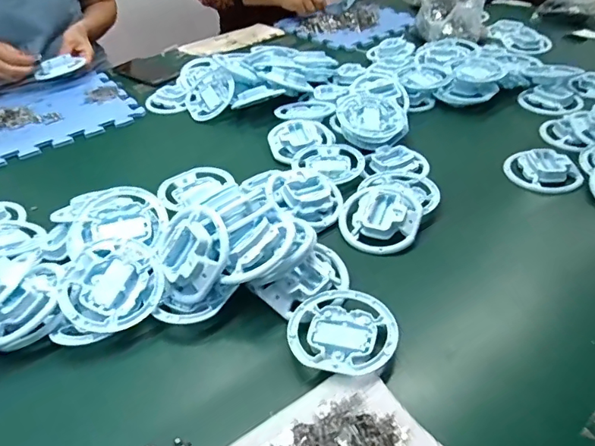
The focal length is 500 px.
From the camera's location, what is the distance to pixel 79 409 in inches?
20.23

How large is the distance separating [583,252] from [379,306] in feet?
0.918

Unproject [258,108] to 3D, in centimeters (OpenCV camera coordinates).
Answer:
(-7.4, -21.8, 95.3)

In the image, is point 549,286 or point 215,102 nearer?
point 549,286

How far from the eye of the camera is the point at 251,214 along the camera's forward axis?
56.8cm

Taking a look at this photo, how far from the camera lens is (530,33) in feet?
3.628

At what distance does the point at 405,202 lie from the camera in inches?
25.50

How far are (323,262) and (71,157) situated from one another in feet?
1.805

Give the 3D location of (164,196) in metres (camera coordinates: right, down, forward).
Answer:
(-0.188, -0.037, 0.707)

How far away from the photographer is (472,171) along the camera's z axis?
0.948m

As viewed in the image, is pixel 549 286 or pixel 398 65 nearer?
pixel 549 286

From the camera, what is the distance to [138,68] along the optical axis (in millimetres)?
1378

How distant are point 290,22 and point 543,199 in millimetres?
900

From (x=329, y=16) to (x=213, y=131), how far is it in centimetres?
60.7

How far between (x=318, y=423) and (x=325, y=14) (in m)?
1.156

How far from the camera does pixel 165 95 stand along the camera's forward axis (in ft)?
3.291

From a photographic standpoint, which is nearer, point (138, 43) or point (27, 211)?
point (27, 211)

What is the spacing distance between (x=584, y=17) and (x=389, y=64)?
522 mm

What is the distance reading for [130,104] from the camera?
3.282ft

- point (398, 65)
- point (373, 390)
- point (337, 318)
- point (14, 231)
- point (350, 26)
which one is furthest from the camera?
point (350, 26)

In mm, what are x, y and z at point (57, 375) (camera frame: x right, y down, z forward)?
(-248, 157, 517)

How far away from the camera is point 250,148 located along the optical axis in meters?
0.850

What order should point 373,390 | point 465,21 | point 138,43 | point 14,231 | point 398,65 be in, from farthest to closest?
point 138,43 > point 465,21 > point 398,65 > point 14,231 > point 373,390
